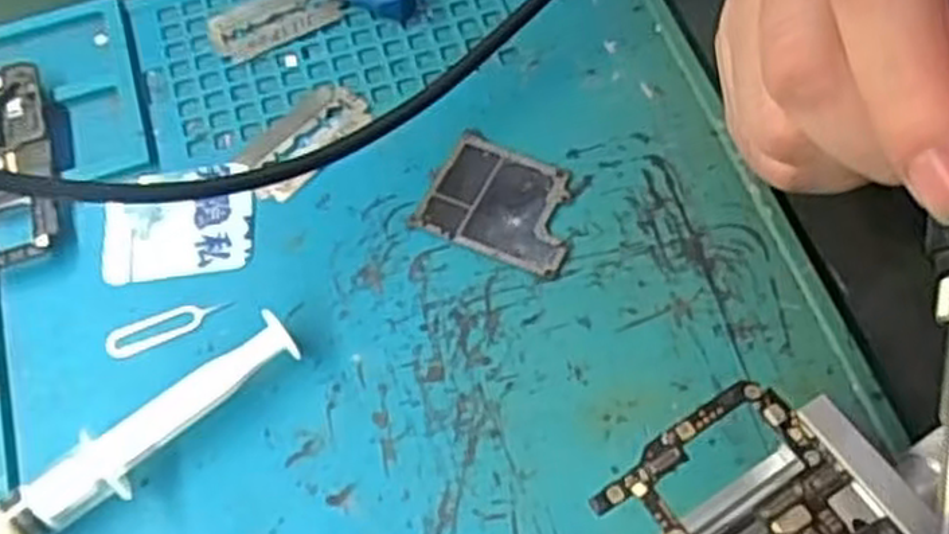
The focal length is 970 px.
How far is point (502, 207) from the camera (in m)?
0.264
